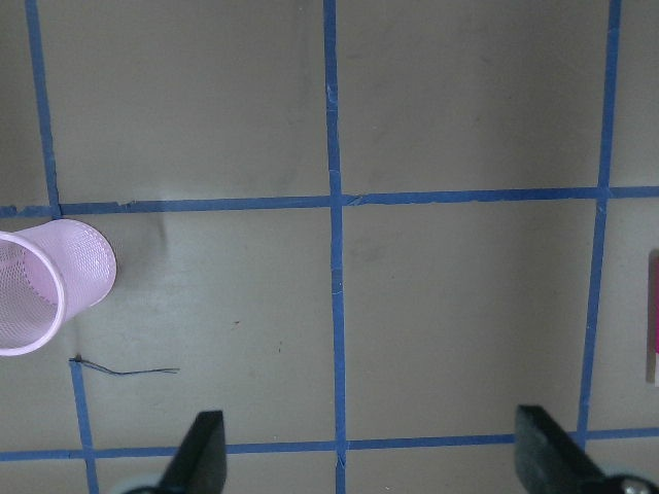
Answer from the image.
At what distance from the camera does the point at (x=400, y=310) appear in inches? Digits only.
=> 17.5
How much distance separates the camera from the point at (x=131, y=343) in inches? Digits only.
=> 17.5
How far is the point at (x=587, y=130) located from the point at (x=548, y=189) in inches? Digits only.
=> 2.4
